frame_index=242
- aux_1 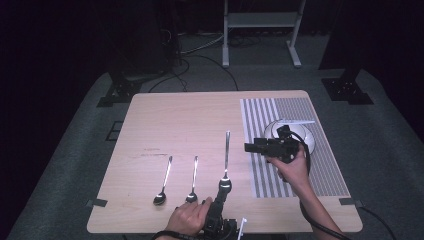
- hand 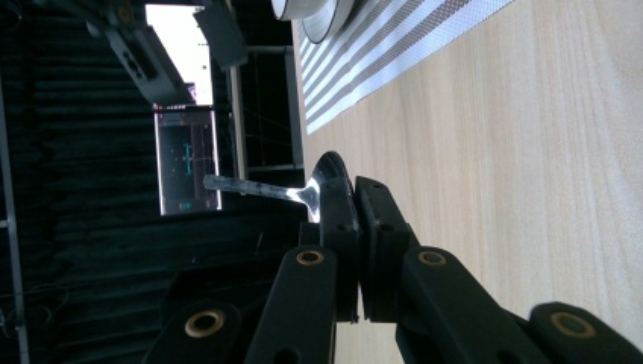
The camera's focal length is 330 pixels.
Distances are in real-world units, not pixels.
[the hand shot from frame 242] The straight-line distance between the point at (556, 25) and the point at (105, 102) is 244.4 centimeters.
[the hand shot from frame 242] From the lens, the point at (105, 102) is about 205.2 centimeters away.
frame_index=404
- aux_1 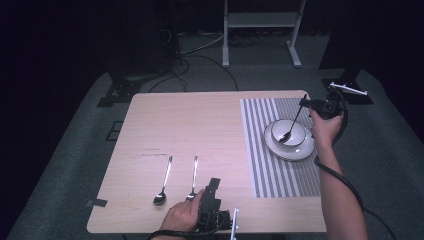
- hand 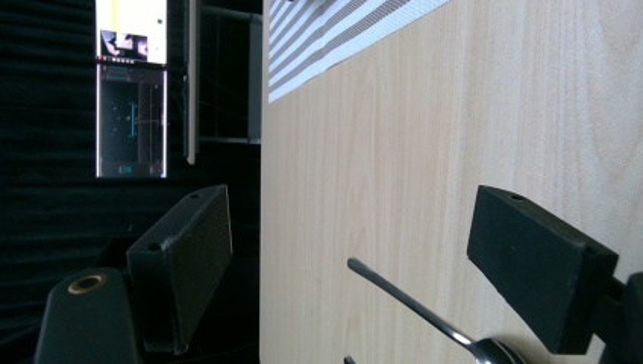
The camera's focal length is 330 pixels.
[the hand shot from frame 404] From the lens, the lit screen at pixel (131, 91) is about 186.0 centimeters away.
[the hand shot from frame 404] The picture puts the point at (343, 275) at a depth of 30.8 centimeters.
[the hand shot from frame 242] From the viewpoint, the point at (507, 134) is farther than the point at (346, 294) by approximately 8.7 centimeters.
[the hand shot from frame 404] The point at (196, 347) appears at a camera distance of 142.4 centimeters.
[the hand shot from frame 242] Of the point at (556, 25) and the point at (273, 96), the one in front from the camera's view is the point at (556, 25).
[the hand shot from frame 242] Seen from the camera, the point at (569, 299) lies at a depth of 14.4 centimeters.
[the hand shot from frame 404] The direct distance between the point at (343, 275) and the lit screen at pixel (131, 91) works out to 199.7 centimeters.
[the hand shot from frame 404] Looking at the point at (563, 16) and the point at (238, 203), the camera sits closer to the point at (563, 16).
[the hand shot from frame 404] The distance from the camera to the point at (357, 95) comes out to 28.0 centimeters.
